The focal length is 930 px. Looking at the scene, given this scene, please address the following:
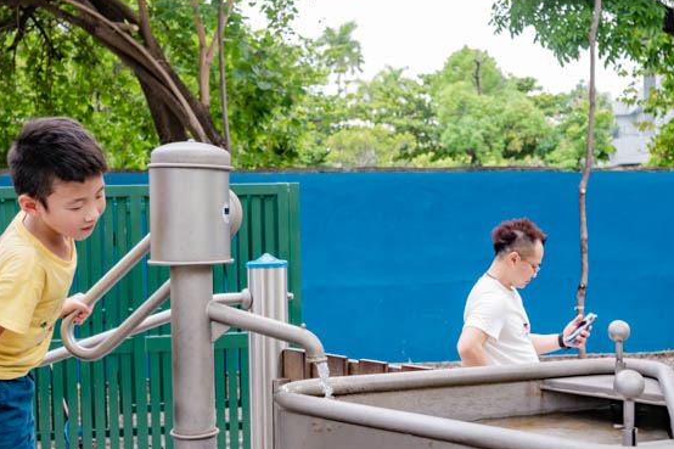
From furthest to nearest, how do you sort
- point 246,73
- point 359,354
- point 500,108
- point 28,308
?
point 500,108 → point 246,73 → point 359,354 → point 28,308

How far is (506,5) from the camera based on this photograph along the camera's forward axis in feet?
42.1

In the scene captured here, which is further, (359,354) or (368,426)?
(359,354)

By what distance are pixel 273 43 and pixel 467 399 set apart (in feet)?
31.7

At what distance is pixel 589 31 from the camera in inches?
481

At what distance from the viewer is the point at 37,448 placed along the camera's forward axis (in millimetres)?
4911

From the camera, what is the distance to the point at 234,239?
5.06 meters

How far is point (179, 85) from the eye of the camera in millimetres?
10199

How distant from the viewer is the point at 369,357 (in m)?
9.32

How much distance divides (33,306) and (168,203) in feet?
1.65

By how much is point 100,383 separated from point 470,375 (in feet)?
9.06

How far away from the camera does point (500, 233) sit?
4.07 metres

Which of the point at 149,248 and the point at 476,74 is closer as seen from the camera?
the point at 149,248

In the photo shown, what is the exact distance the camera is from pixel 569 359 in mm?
2680

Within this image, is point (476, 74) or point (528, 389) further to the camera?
point (476, 74)

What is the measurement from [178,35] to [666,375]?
9.66m

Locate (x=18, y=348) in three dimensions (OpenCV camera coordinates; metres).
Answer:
(-0.90, 0.35, 2.66)

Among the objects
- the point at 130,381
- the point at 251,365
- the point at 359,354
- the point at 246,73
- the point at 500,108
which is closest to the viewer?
the point at 251,365

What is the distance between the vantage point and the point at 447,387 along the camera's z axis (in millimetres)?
2489

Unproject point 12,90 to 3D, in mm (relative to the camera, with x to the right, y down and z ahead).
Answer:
(-4076, -1679, 11905)

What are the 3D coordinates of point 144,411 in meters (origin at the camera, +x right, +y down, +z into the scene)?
(-0.97, 0.94, 4.67)

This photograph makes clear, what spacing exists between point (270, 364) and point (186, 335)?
1.28 meters

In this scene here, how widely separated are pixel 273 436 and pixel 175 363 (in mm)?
1243
